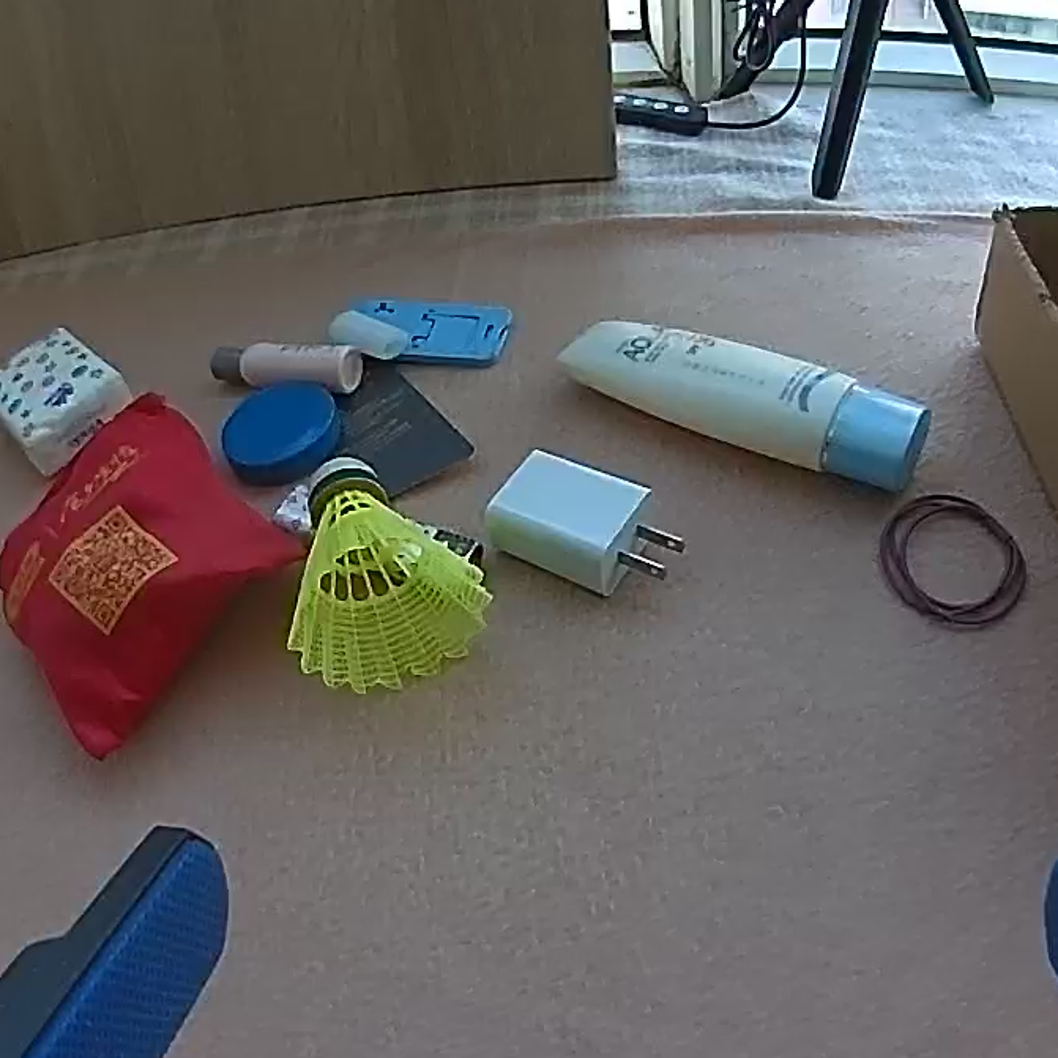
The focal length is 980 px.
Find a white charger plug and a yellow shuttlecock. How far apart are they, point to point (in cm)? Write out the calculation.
White charger plug: pixel (573, 522), depth ≈ 31.7 cm
Yellow shuttlecock: pixel (383, 593), depth ≈ 28.7 cm
Difference across the image ≈ 6.0 cm
Depth difference = 31.7 - 28.7 = 3.0 cm
Total distance = √(difference across the image² + depth difference²) = √(6.0² + 3.0²) = 6.7 cm
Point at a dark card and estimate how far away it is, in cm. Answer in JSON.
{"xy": [407, 428], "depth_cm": 37.9}
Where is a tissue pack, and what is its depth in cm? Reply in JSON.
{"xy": [52, 396], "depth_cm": 37.3}
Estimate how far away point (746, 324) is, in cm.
41.4
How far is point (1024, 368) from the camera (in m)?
0.347
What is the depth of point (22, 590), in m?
0.296
